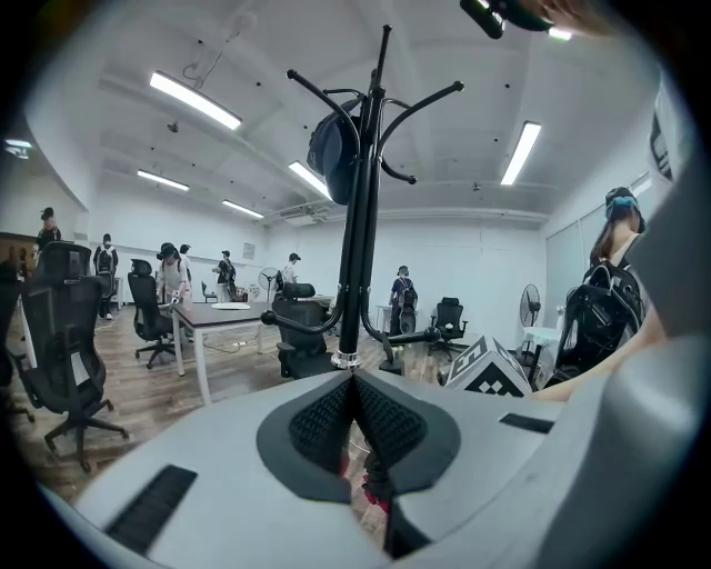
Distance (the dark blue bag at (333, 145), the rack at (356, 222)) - 0.16 m.
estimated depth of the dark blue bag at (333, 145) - 0.26 m.
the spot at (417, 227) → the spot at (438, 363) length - 2.93 m.
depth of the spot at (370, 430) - 0.08 m.
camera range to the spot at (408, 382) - 0.08 m.
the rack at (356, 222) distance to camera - 0.27 m.
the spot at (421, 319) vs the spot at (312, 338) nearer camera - The spot at (312, 338).
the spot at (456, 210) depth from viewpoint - 3.01 m.
